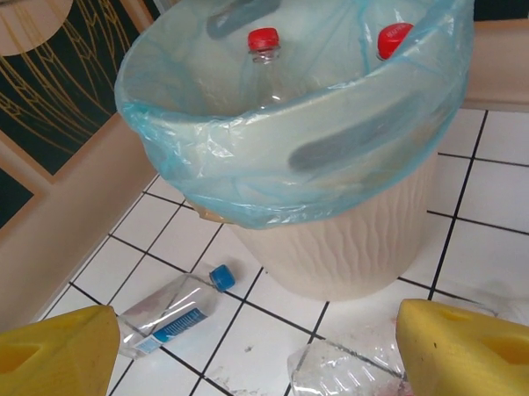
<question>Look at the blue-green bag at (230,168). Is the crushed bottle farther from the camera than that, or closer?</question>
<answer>farther</answer>
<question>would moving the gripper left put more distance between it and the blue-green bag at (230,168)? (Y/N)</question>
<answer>N</answer>
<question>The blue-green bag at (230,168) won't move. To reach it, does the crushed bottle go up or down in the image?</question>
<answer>up</answer>
